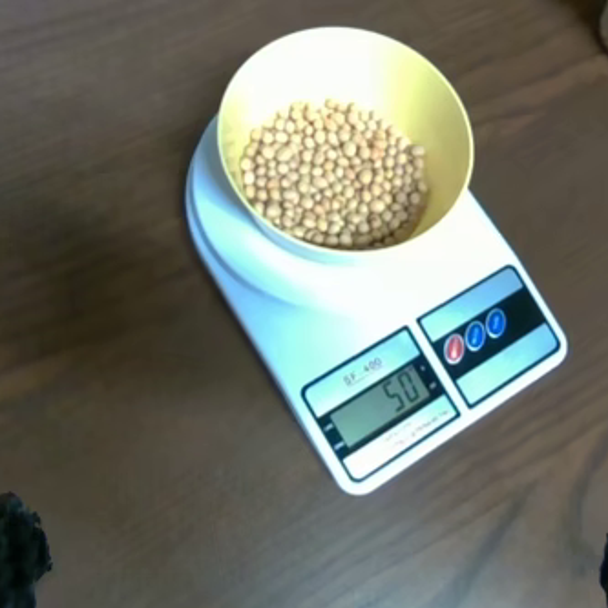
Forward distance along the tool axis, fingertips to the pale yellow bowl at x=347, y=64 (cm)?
Still 26.1 cm.
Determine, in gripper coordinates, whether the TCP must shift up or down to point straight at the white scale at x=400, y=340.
To aim directly at the white scale at x=400, y=340, the end effector must shift, in its own frame, down.
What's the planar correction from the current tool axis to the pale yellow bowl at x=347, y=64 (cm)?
To center the pale yellow bowl at x=347, y=64 on the tool axis, the gripper moves 0.9 cm to the right and 6.0 cm up.
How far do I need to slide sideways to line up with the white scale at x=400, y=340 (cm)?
Roughly 3.7 cm to the right for the white scale at x=400, y=340.
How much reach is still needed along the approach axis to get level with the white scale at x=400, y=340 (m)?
Roughly 0.207 m ahead of the tips.
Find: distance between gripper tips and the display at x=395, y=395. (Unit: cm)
About 21.4 cm straight-line.
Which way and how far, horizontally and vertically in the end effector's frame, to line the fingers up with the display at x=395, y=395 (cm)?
In gripper coordinates, pointing the fingers straight at the display at x=395, y=395 calls for a shift of 3.4 cm to the right and 9.4 cm down.
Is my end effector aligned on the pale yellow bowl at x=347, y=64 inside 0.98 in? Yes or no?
No.
